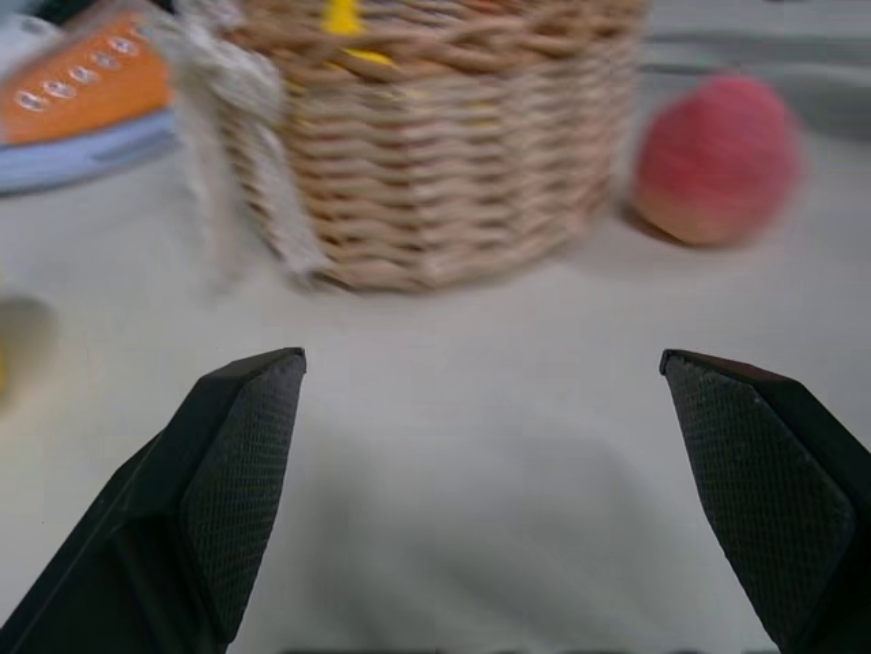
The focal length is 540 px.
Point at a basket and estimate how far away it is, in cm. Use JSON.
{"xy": [436, 150], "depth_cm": 18.7}
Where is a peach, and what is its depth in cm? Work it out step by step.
Pixel: (717, 161)
Opposite edges: (647, 126), (790, 197)
Span in pixels = √((790 - 647)² + (197 - 126)²) = 160 px
Real span ≈ 6.6 cm
Depth = focal length · real span / span in pixels = 540 · 6.6 / 160 = 22.3 cm
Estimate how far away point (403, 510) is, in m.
0.147
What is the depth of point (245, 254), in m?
0.259
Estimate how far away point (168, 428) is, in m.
0.068
